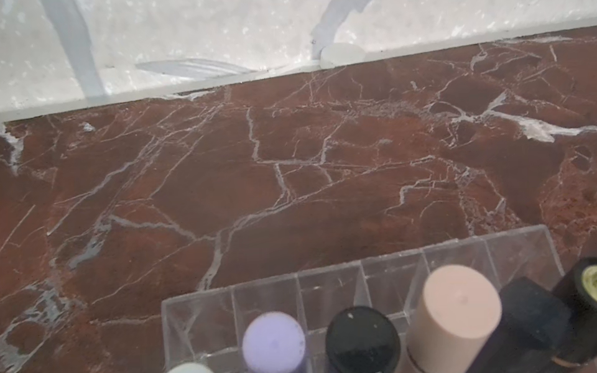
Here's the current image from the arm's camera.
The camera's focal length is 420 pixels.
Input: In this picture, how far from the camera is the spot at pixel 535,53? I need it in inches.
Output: 13.8 in or so.
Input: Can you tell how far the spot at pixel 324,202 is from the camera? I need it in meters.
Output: Around 0.264 m.
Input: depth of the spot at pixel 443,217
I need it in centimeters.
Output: The camera is 25.5 cm from the spot at pixel 443,217.
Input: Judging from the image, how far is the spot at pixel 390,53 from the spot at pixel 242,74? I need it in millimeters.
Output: Somewhere around 137 mm.
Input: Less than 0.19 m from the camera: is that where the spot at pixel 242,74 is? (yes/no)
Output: no
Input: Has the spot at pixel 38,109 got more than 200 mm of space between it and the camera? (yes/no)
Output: yes
